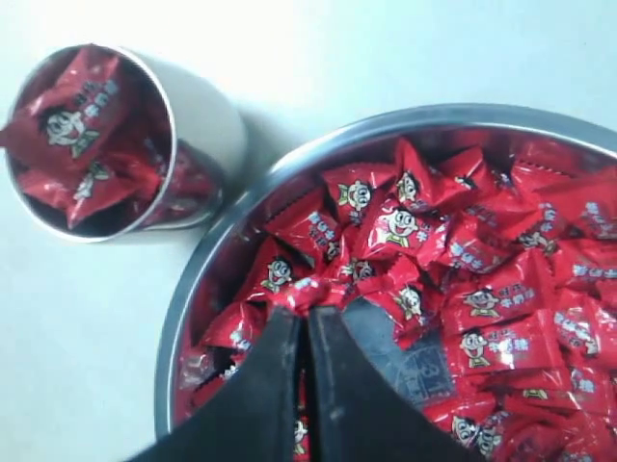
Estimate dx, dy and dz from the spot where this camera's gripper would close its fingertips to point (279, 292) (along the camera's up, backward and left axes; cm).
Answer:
(-0.2, -7.8, 1.1)

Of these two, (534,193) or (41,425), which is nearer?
(534,193)

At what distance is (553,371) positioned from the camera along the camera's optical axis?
17.6 cm

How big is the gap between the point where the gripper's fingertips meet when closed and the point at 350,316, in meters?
0.094

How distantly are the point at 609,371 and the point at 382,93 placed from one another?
13.5 cm

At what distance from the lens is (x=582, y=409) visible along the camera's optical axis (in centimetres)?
17.1

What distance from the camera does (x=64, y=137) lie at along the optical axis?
0.466 feet

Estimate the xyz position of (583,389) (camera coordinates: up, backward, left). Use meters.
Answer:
(-0.064, -0.172, -0.100)

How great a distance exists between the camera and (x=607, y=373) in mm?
170

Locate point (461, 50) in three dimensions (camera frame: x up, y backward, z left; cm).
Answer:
(6.6, -19.5, -6.3)

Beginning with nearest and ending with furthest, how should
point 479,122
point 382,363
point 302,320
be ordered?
point 302,320 → point 479,122 → point 382,363

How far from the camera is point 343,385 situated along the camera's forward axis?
79 mm

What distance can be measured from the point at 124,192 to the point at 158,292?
96 mm

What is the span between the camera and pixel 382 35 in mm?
203

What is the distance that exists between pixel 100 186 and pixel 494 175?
0.141 m

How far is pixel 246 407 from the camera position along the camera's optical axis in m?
0.072

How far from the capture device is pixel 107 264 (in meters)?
0.243

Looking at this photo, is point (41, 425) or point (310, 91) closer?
point (310, 91)

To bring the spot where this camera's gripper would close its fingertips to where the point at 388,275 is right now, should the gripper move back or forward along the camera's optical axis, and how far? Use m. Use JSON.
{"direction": "forward", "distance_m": 0.071}

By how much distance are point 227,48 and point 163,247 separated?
10.1 centimetres

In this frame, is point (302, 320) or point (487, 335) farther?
point (487, 335)

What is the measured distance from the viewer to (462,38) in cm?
19.5

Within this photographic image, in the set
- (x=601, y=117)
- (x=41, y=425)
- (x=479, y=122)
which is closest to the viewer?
(x=479, y=122)

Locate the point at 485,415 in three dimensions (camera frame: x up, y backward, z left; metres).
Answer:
(-0.080, -0.187, -0.070)

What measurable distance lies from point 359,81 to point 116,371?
0.186 metres

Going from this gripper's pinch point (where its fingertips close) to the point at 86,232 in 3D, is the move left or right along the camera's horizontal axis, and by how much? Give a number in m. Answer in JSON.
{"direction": "left", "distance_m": 0.071}
